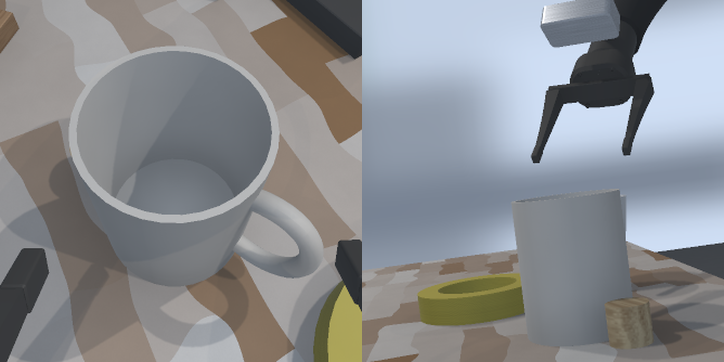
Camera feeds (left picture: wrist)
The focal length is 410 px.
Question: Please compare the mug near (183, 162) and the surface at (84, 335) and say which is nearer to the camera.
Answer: The surface at (84, 335).

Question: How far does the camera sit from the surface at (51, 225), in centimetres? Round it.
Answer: ~25 cm.

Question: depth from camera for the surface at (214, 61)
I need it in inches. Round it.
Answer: ~7 in.

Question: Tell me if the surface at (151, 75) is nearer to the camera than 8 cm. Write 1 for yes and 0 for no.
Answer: 0

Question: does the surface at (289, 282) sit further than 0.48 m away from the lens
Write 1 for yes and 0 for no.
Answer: 0

